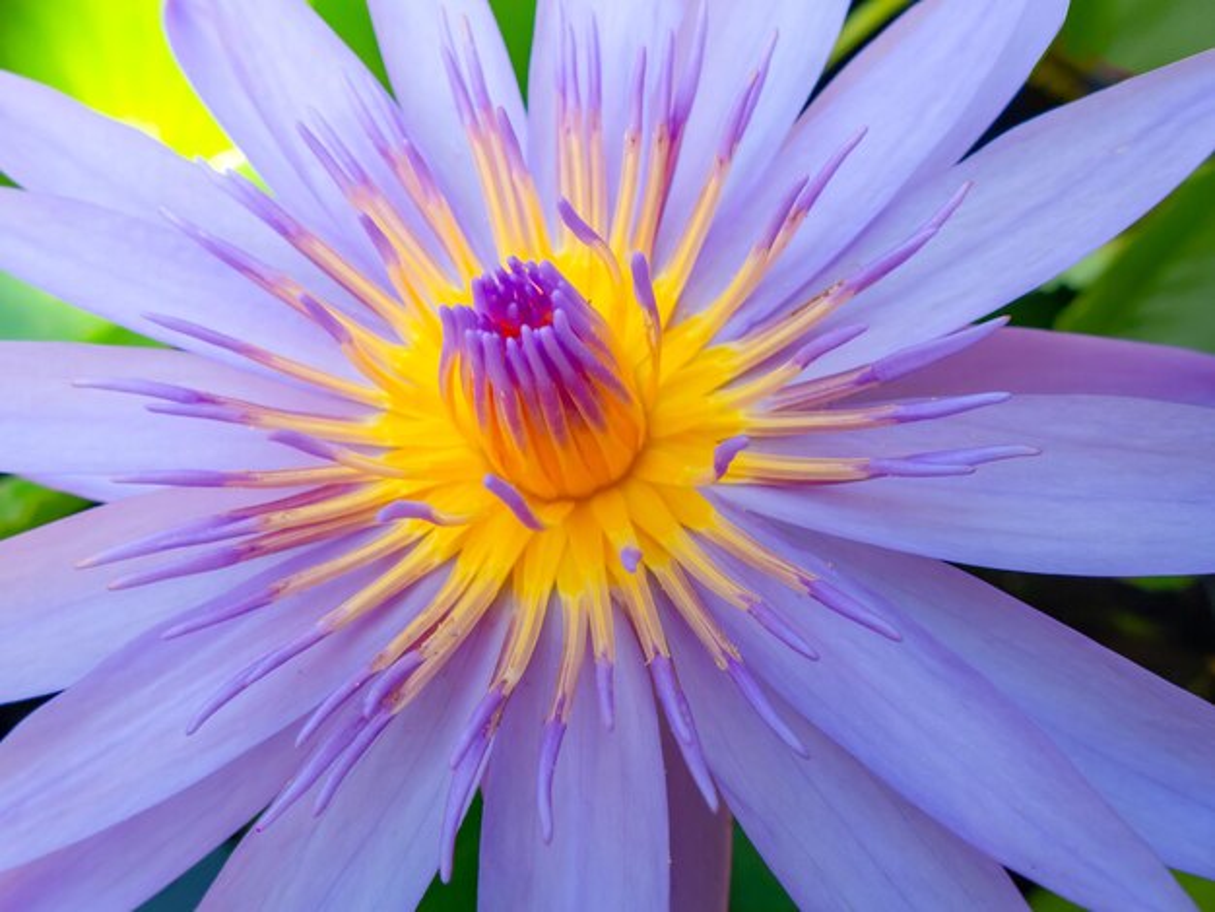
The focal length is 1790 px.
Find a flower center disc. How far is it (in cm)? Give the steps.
Position in the image: (540, 383)
Opposite edges: (482, 276), (598, 489)
Size in the image = sqrt((598 - 482)^2 + (489 - 276)^2) = 243 px
True size: about 2.2 cm
Distance from the camera = focal length * true size / size in the image = 1790 * 2.2 / 243 = 16.2 cm
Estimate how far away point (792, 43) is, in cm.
17.2
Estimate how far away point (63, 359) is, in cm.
17.1
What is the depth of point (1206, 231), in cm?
20.4
